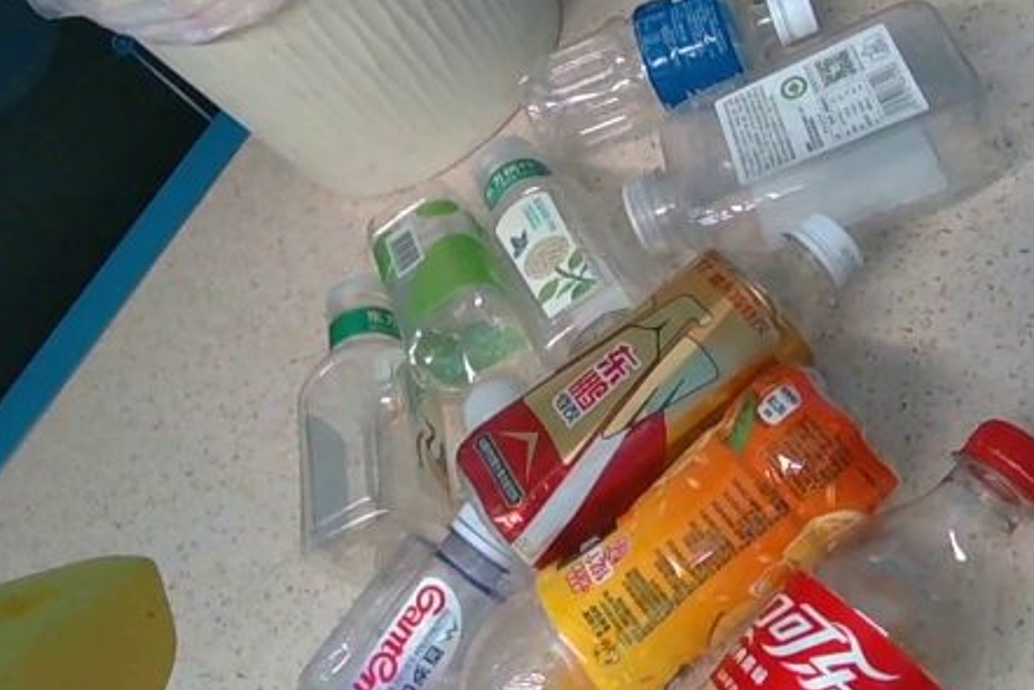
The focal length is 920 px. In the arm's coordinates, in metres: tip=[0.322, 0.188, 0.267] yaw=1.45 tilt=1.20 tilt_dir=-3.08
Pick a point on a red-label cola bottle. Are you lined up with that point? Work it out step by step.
Red-label cola bottle: at (850, 686)
Going straight down, the gripper lands: below the image
Offset right in the image ≈ -0.018 m
Offset up in the image ≈ 0.040 m
Image right, in the arm's axes = (cos(yaw), sin(yaw)) = (cos(1.45), sin(1.45)) = (0.121, 0.993)
Image up, in the arm's axes = (-sin(yaw), cos(yaw)) = (-0.993, 0.121)
Move = offset right · image right + offset up · image up = -0.018 · (0.121, 0.993) + 0.040 · (-0.993, 0.121) = (-0.042, -0.013) m
Goal = tip + move = (0.322, 0.188) + (-0.042, -0.013) = (0.280, 0.175) m
Distance to move = √((-0.042)² + (-0.013)²) = 0.044 m
Lined up (within 0.02 m)? 0.044 ≥ 0.02, so no
